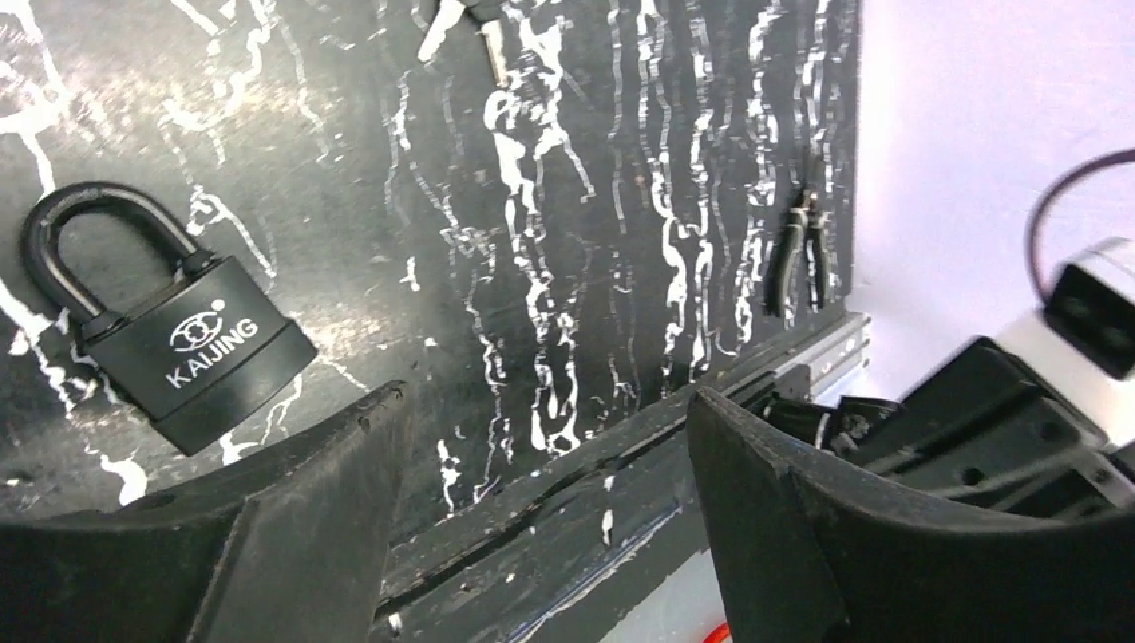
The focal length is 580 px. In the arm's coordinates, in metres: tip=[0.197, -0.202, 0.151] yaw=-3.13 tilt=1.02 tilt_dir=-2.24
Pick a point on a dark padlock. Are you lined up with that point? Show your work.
Dark padlock: pixel (202, 354)
Spot straight below the gripper: (316, 334)
Error right in the picture: about -0.050 m
Error up in the picture: about 0.002 m
Picture right, in the arm's axes = (cos(yaw), sin(yaw)) = (cos(-3.13), sin(-3.13)) = (-1.000, -0.012)
Picture up, in the arm's axes = (-sin(yaw), cos(yaw)) = (0.012, -1.000)
Move = error right * picture right + error up * picture up = -0.050 * (-1.000, -0.012) + 0.002 * (0.012, -1.000) = (0.050, -0.001) m
Goal = tip + move = (0.197, -0.202) + (0.050, -0.001) = (0.247, -0.203) m
Distance to move = sqrt(0.050^2 + (-0.001)^2) = 0.050 m
Lined up (within 0.02 m)? 0.050 >= 0.02, so no
